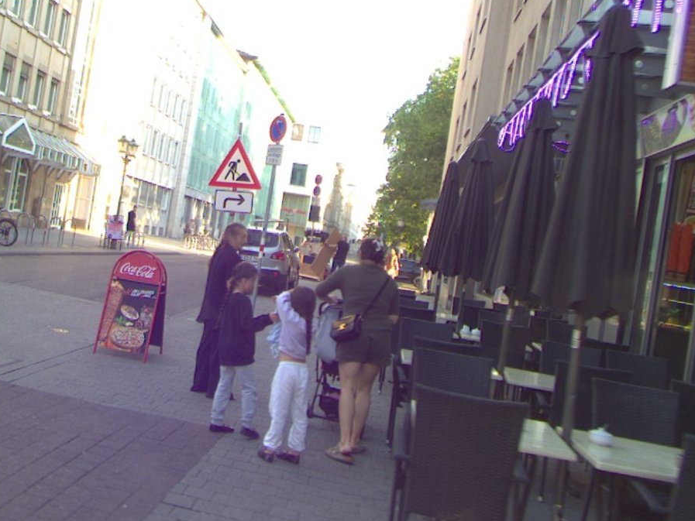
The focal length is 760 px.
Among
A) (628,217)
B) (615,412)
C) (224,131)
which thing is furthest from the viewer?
(224,131)

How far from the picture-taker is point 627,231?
387 cm

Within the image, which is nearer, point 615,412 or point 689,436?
point 615,412

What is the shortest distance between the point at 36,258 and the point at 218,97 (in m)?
47.3

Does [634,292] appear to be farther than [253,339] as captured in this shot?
No

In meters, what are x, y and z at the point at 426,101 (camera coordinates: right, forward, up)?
(5.76, 59.99, 11.71)

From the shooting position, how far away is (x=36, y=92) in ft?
103

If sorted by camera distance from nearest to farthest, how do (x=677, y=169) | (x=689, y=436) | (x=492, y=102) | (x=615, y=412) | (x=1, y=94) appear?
1. (x=615, y=412)
2. (x=689, y=436)
3. (x=677, y=169)
4. (x=492, y=102)
5. (x=1, y=94)

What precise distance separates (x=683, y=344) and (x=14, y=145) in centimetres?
2390

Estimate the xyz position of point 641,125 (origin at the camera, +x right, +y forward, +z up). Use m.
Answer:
(1.37, 3.95, 0.63)

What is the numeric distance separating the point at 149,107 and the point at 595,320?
45.2m

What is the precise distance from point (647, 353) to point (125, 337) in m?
5.11

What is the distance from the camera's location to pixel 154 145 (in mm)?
48638

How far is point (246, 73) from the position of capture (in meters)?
72.5

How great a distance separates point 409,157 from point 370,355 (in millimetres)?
55705

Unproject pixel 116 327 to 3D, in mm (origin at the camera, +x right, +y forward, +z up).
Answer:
(-2433, 7812, -684)

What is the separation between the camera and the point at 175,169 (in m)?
54.0

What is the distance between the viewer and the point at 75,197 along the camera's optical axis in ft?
131

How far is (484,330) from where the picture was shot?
8.78m

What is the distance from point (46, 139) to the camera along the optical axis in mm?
30726

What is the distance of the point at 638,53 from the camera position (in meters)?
3.96

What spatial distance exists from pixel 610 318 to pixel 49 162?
103ft

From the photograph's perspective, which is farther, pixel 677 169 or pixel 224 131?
pixel 224 131
